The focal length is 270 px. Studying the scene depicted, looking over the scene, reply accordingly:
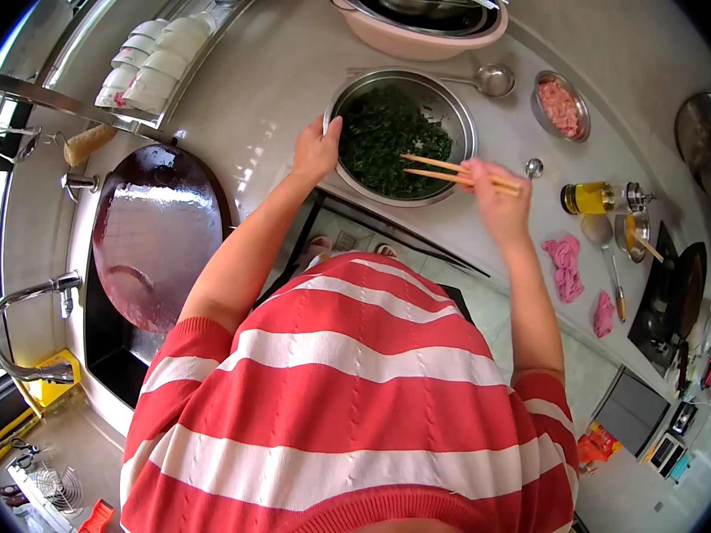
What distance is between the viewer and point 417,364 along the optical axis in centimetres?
19.4

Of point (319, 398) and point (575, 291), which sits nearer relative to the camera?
point (319, 398)

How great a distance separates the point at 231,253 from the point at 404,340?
0.21 meters

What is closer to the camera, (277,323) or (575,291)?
(277,323)

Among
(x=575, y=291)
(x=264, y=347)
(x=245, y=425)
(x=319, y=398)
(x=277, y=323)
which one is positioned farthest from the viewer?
(x=575, y=291)

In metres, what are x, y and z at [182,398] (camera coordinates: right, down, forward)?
(-0.120, 0.090, 0.145)

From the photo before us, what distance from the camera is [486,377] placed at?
19.8 centimetres

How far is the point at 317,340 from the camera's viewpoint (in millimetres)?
193

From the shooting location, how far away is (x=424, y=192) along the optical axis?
16.65 inches

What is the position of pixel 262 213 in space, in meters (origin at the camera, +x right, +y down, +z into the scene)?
(-0.115, -0.066, 0.320)

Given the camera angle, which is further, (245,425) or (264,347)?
(264,347)

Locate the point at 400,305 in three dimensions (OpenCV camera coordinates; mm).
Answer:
(47, 40, 283)

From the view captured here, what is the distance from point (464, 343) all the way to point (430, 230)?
0.28m

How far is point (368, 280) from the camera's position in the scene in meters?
0.31

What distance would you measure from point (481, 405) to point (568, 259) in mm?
458

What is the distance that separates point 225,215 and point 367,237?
884 mm

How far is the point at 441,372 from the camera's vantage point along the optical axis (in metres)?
0.19

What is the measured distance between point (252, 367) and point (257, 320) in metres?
0.05

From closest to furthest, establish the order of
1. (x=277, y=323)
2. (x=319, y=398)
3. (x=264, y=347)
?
(x=319, y=398) < (x=264, y=347) < (x=277, y=323)

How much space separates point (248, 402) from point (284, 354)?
0.160 feet

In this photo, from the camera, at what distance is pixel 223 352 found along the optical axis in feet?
0.69

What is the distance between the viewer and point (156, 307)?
0.42m

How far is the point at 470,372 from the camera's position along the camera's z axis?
198 millimetres
